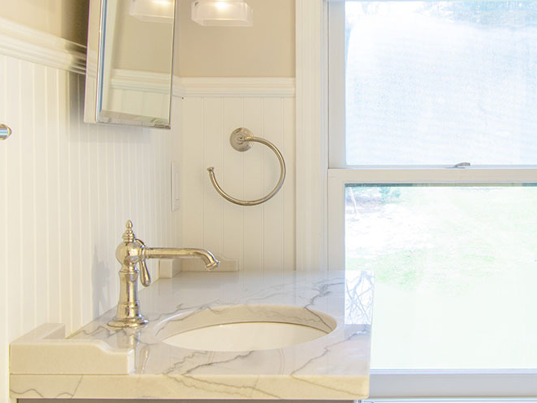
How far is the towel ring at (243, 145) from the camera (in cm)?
257.8
